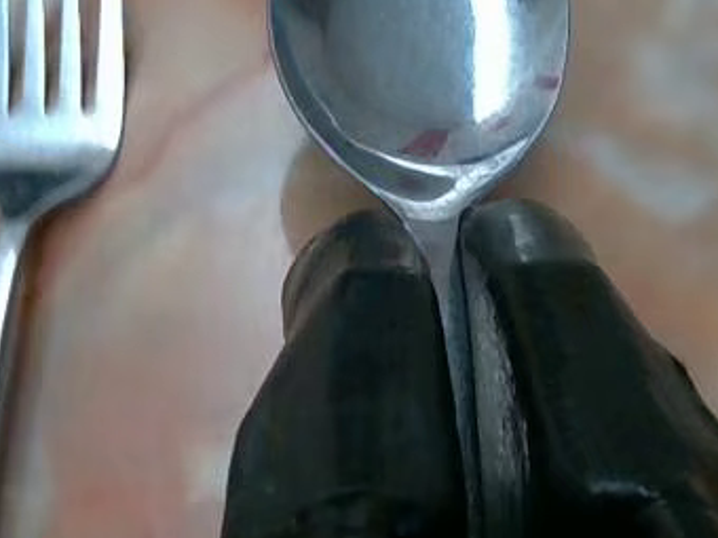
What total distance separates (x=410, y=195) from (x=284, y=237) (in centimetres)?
2.2

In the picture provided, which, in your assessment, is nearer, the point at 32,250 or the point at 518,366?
the point at 518,366

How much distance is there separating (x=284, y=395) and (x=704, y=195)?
9.3 centimetres

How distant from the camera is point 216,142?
0.132m

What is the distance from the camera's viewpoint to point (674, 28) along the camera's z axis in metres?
0.150

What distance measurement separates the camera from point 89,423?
0.379ft

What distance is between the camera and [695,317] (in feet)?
0.418

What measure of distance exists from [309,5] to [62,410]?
0.220 feet

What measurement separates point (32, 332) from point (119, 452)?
22 mm

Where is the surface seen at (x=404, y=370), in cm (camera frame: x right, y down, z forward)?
(0.3, 0.8, 6.7)

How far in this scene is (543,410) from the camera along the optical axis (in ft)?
0.213

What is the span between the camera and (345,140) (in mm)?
119

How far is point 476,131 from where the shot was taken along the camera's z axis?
0.116 metres

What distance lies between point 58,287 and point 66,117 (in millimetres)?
29

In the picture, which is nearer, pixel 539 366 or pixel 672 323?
pixel 539 366

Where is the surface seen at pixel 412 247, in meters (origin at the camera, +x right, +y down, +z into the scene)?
(0.005, -0.002, 0.085)

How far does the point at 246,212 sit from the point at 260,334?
0.019 meters

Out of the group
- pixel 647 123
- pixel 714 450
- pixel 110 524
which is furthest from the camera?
pixel 647 123

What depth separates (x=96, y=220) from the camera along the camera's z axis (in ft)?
0.417

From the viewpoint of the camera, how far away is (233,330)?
0.122m

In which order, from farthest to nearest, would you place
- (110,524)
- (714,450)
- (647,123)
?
(647,123)
(110,524)
(714,450)

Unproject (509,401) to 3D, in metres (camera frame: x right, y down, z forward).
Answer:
(0.012, 0.011, 0.070)
